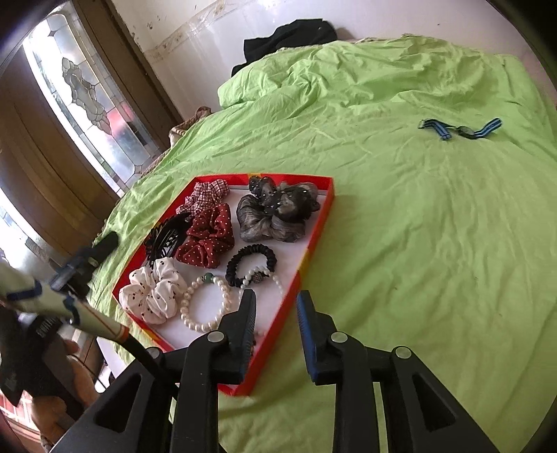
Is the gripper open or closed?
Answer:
The gripper is open.
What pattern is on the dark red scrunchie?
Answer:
It has small, light-coloured dots.
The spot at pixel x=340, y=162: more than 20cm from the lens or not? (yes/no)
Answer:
Yes
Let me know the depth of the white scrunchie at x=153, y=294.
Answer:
21.7cm or so.
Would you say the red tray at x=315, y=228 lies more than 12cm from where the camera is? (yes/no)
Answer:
Yes
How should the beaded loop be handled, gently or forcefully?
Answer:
Gently
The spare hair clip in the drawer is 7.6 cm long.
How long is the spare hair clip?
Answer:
The spare hair clip is 7.6 cm long.
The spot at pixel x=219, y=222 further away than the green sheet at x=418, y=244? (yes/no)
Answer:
Yes
